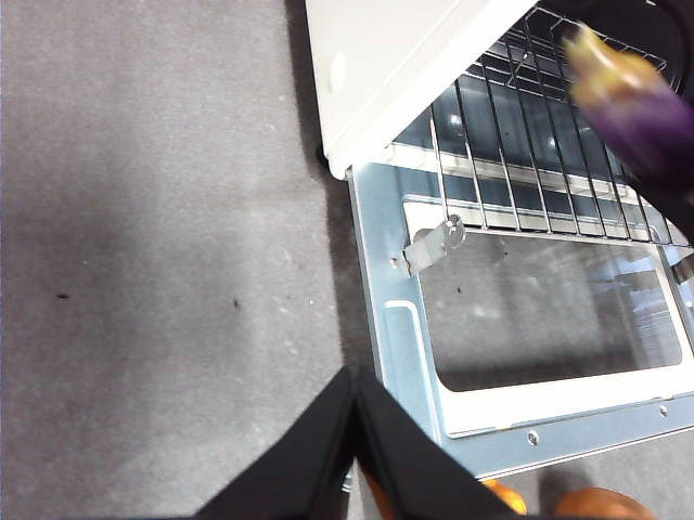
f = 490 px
Guess how far the point at (413, 143) is from the lens. I need it in inches.
Answer:
It's 11.5 inches away.
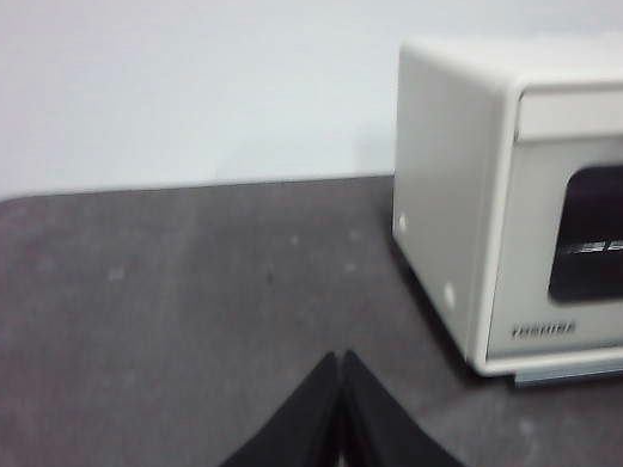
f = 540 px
Guess how far the point at (48, 61) is from the lens. I need it in inches.
Answer:
It's 26.2 inches away.
